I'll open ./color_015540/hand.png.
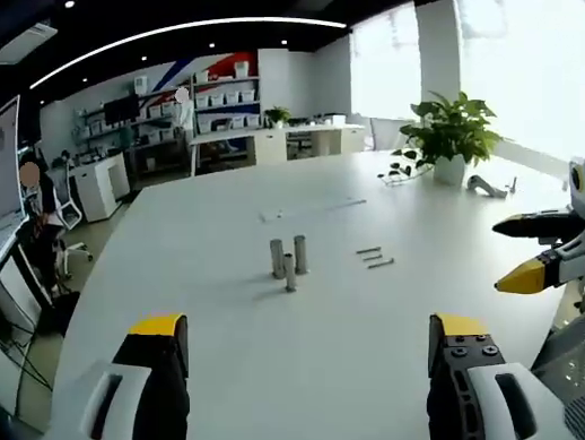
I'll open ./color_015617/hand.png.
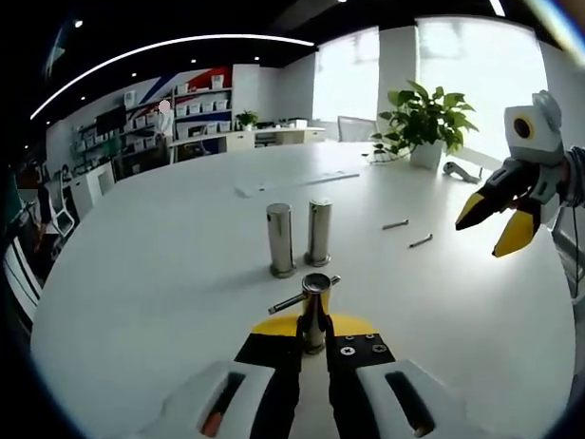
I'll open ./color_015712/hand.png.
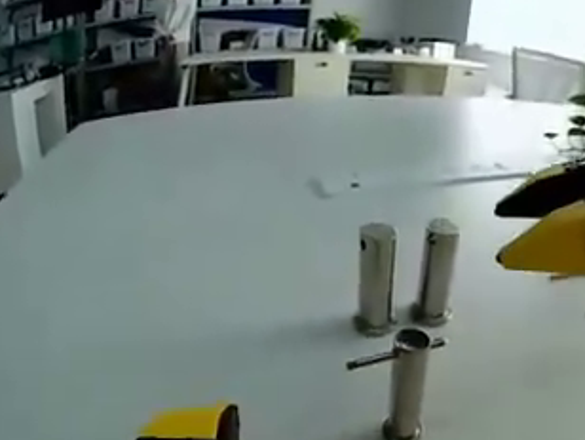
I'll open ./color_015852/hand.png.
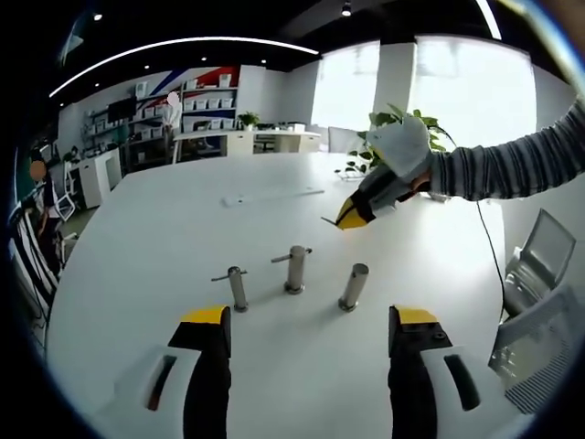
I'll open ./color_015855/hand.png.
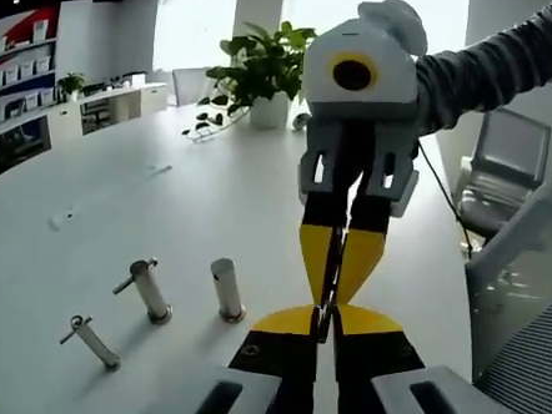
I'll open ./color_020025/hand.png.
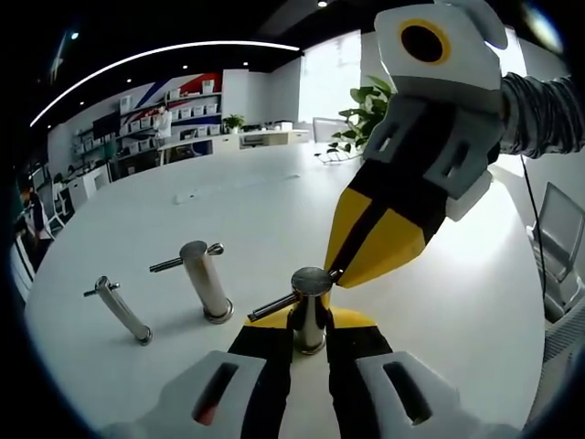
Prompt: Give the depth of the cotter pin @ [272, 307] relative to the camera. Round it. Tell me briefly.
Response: Close to 8 cm.

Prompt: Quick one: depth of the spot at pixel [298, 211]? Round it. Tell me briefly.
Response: Somewhere near 30 cm.

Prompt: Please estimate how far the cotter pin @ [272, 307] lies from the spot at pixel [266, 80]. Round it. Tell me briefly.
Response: Just about 608 cm.

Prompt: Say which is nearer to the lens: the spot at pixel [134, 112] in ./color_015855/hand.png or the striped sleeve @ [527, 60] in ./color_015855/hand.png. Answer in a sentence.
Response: The striped sleeve @ [527, 60] in ./color_015855/hand.png is the nearer one.

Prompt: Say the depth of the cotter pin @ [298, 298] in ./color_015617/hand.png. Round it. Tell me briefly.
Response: Roughly 9 cm.

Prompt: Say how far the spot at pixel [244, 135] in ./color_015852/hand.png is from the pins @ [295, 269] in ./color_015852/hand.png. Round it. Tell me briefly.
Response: About 289 cm.

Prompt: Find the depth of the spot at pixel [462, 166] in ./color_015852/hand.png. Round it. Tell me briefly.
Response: Depth: 18 cm.

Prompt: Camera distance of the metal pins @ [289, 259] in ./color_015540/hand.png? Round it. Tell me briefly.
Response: Depth: 34 cm.

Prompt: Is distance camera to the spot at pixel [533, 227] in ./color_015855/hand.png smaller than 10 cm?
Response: No.

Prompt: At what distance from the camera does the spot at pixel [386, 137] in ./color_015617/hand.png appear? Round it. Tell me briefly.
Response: Close to 64 cm.

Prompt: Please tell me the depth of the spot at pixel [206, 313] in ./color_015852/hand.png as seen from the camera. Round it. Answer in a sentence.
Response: It's roughly 9 cm from the lens.

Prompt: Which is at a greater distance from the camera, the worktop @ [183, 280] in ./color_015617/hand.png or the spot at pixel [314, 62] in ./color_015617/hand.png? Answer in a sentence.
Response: The spot at pixel [314, 62] in ./color_015617/hand.png is farther.

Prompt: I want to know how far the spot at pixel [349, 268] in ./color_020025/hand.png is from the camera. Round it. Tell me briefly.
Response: Roughly 9 cm.

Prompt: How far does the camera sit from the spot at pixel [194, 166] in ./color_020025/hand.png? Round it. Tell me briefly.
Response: Depth: 60 cm.

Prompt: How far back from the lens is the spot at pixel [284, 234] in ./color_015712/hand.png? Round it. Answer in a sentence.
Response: I'd estimate 35 cm.

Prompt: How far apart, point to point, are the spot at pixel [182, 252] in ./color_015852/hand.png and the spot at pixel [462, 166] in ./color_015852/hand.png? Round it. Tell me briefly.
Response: Somewhere around 44 cm.

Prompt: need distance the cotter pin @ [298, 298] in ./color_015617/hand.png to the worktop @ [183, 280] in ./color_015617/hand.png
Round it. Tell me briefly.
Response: Close to 14 cm.

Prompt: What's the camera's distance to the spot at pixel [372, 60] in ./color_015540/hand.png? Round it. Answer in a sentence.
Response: I'd estimate 328 cm.

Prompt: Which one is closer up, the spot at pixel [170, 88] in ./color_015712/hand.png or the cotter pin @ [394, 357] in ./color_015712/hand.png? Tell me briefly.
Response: The cotter pin @ [394, 357] in ./color_015712/hand.png, by the look of it.

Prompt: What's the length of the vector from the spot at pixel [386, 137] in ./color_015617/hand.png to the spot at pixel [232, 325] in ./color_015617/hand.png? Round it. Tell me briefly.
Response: Best guess: 74 cm.

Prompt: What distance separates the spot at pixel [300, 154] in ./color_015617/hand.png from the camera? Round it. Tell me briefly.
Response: 74 cm.

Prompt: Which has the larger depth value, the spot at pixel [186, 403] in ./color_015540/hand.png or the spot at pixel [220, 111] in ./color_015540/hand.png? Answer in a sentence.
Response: It's the spot at pixel [220, 111] in ./color_015540/hand.png.

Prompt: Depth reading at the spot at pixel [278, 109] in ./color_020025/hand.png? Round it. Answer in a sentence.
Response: The depth is 451 cm.

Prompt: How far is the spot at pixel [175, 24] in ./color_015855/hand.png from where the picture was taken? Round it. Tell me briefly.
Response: Depth: 311 cm.

